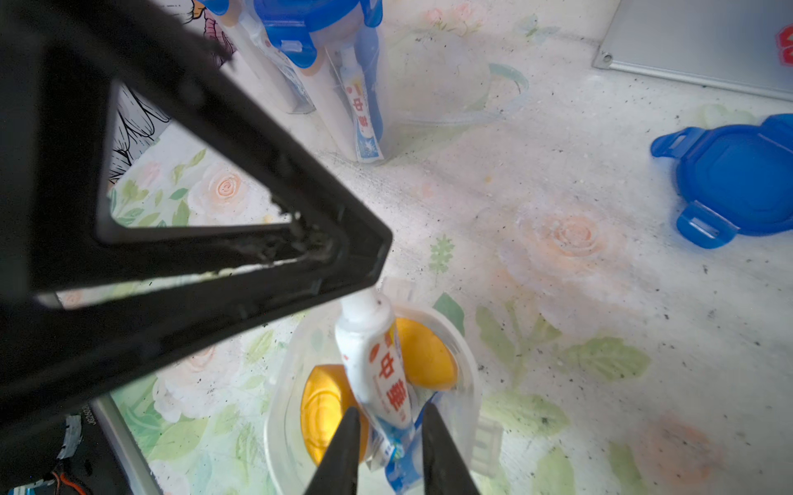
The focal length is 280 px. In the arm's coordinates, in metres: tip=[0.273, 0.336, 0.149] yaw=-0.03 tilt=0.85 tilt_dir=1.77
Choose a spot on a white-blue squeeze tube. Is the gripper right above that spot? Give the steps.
White-blue squeeze tube: at (370, 355)
Where the gripper would land: (432, 390)
Error right in the picture ≈ -0.004 m
Error up in the picture ≈ 0.018 m
Picture right, in the arm's axes = (cos(yaw), sin(yaw)) = (cos(-0.03), sin(-0.03)) = (1.000, -0.030)
Picture up, in the arm's axes = (-sin(yaw), cos(yaw)) = (0.030, 1.000)
Move = error right × picture right + error up × picture up = -0.004 × (1.000, -0.030) + 0.018 × (0.030, 1.000) = (-0.003, 0.018) m
New position = tip + move = (0.273, 0.336) + (-0.003, 0.018) = (0.270, 0.354) m
Distance to move = √((-0.003)² + 0.018²) = 0.018 m
Lined up (within 0.02 m)? 0.018 < 0.02, so yes
